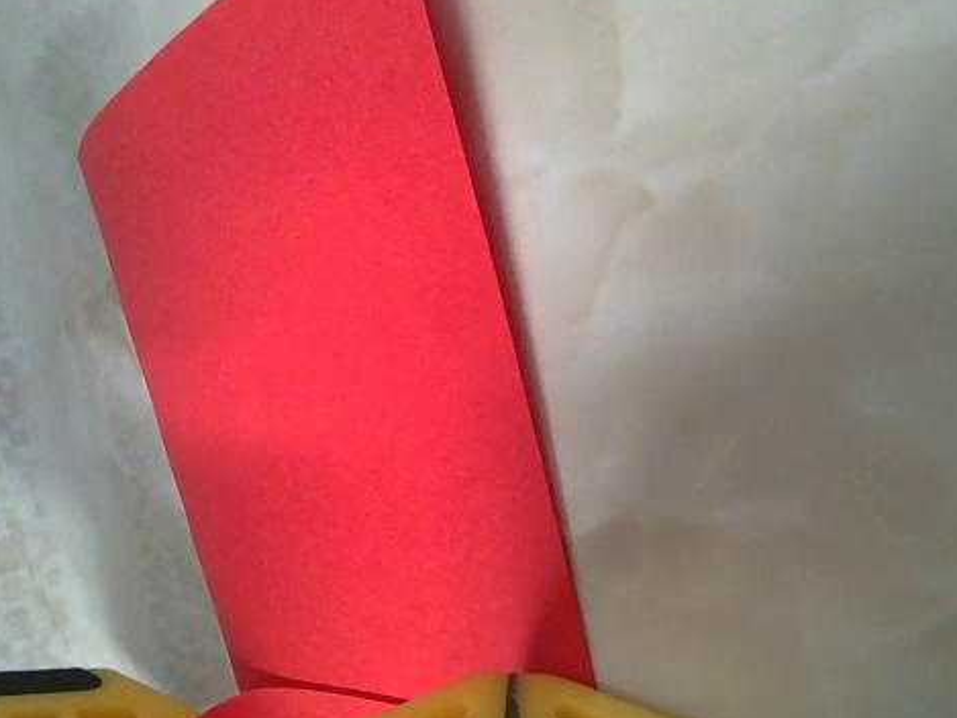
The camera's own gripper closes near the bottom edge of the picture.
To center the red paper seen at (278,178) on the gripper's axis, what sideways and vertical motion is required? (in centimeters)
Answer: 3.2 cm left and 5.4 cm up
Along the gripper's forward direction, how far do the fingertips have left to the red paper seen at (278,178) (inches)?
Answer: 1.7 in
